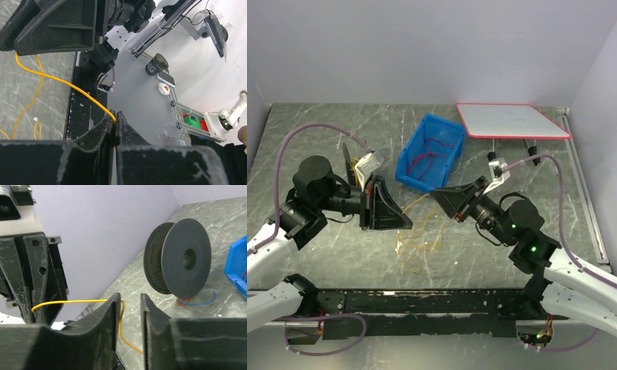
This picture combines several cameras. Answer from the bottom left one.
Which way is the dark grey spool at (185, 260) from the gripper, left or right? Right.
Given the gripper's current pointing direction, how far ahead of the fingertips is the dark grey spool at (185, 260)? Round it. Approx. 22 centimetres.
